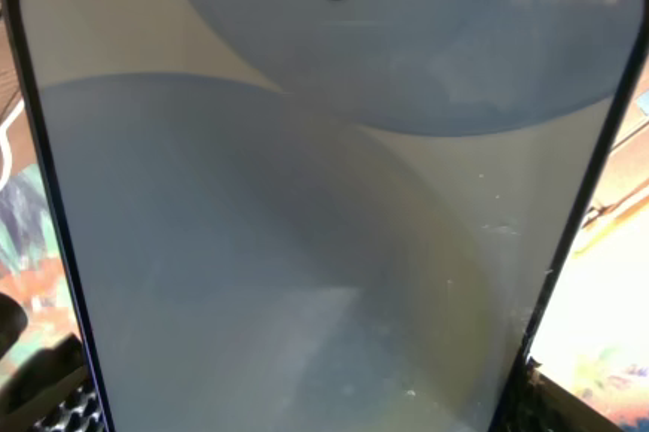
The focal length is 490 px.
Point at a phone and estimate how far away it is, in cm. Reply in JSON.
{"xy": [328, 115], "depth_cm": 6.4}
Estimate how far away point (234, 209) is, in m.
0.07
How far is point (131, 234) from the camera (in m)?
0.07
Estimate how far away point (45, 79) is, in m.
0.06
